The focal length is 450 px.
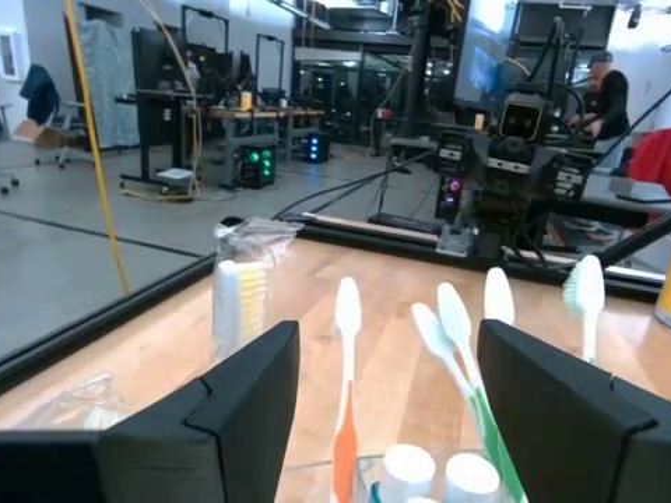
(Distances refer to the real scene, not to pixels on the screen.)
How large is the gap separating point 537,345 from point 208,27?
6.014m

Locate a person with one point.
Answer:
[607,91]

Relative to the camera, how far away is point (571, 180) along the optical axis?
21.14 inches

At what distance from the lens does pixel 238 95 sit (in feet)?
16.756

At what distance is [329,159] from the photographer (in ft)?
19.714

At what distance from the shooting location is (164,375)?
40.3 cm

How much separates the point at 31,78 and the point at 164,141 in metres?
1.670

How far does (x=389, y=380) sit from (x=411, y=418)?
2.15 inches

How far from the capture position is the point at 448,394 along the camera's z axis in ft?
1.344

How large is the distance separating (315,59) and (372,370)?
5837 millimetres

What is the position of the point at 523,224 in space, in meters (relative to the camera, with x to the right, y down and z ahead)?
(0.308, -0.045, 0.734)

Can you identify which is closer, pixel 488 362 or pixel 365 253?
pixel 488 362

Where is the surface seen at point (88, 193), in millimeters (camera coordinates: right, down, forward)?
(-2325, -547, 4299)

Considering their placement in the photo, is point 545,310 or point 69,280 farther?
point 69,280

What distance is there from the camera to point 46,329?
2.034 m

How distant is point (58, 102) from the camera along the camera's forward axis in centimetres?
513.7

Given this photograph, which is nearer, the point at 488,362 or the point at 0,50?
the point at 488,362

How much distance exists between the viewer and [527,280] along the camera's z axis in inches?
28.17
